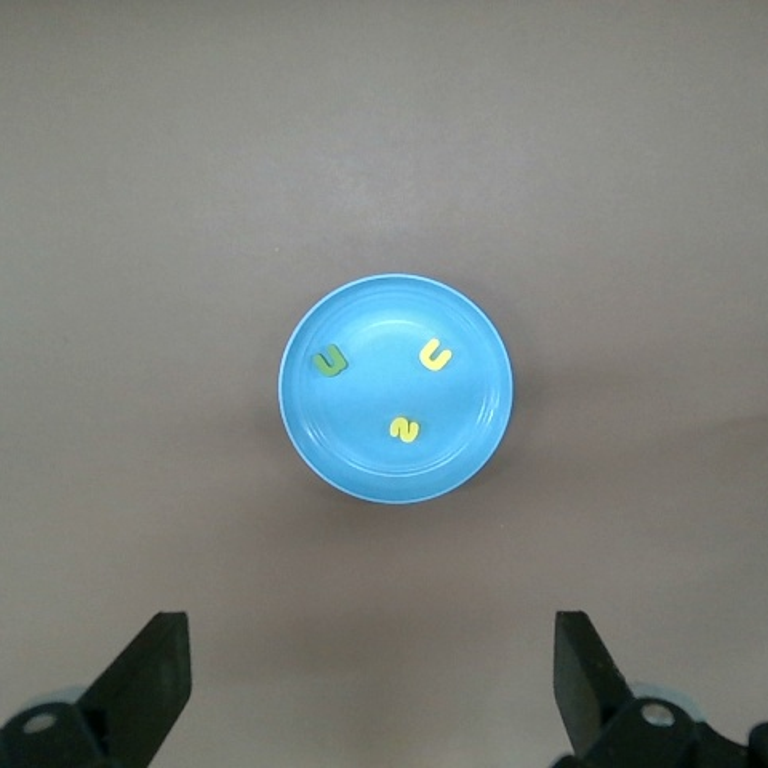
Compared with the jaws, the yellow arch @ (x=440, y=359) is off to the right.
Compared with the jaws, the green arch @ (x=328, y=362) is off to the left.
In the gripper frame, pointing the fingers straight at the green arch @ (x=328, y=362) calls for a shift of 6.3 centimeters left and 5.4 centimeters up.
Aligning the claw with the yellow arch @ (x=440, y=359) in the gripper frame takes 3.3 centimeters right and 5.7 centimeters up.
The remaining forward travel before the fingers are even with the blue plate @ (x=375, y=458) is 38.5 centimeters.
